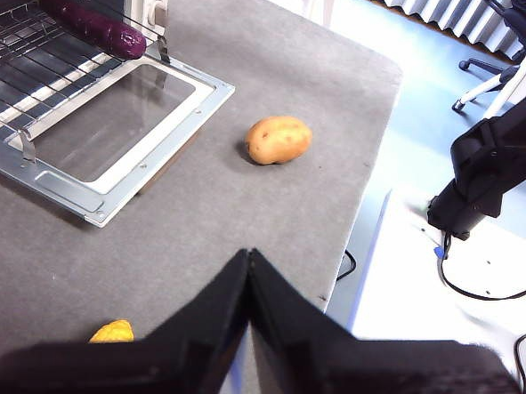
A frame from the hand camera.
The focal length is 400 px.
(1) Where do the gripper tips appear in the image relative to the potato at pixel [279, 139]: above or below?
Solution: Below.
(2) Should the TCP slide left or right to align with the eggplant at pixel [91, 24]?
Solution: Left.
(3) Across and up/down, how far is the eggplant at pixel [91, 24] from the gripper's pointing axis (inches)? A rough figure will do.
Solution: Left 7 in and up 3 in.
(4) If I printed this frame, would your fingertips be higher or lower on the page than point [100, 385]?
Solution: Higher.
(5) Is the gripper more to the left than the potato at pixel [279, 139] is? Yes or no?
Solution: Yes.
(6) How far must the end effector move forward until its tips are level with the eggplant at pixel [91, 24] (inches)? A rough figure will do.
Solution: 16 in.
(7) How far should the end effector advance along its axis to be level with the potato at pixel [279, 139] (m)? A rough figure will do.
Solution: 0.40 m.
